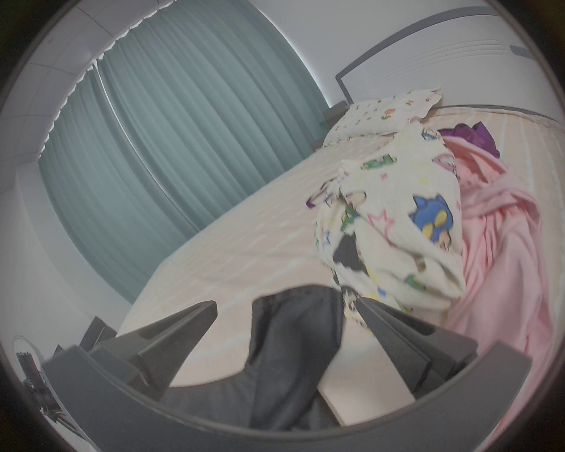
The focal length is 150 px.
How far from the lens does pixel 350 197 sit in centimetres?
15.3

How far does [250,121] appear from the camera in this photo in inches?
43.95

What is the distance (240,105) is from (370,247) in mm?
1442

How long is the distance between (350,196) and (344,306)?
0.112 m

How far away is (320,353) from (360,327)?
0.043 m

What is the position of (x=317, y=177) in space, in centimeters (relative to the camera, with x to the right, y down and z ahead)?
(12.5, -17.3, 52.2)

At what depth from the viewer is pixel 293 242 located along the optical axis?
29.1cm

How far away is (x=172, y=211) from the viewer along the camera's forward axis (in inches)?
47.84

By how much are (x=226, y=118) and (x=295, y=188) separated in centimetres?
103.5

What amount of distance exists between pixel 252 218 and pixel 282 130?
1051 mm

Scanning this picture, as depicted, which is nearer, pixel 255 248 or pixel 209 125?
pixel 255 248

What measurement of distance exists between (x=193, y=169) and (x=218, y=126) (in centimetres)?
42.4

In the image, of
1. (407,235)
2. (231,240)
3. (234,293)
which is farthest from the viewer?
(231,240)

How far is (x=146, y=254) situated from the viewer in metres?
1.296

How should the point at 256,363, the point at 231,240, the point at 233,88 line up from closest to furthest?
the point at 256,363, the point at 231,240, the point at 233,88

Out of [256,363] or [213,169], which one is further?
[213,169]

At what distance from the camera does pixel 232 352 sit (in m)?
0.160

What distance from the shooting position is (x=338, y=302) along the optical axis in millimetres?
138

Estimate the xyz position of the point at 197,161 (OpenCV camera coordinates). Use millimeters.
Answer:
(-714, -542, 1126)

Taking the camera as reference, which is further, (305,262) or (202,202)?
(202,202)

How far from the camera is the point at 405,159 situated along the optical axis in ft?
0.414

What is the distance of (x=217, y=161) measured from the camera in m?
1.171

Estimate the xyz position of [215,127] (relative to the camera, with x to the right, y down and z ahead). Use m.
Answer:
(-0.546, -0.815, 1.062)
